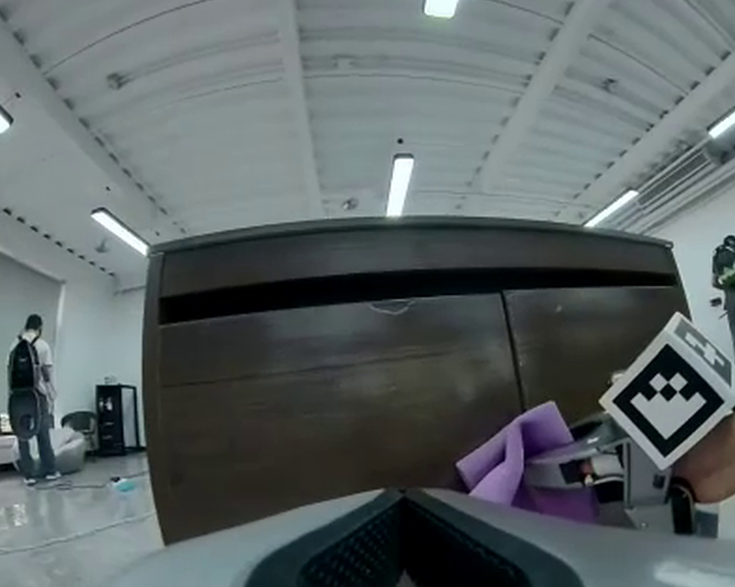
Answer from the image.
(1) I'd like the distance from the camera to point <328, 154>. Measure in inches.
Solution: roughly 110.9 inches
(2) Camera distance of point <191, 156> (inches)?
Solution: roughly 98.3 inches
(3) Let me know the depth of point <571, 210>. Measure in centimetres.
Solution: roughly 370.9 centimetres
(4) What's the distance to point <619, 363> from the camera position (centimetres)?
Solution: roughly 27.4 centimetres
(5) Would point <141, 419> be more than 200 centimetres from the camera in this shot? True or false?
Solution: true
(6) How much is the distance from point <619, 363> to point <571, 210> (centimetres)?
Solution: roughly 462.1 centimetres
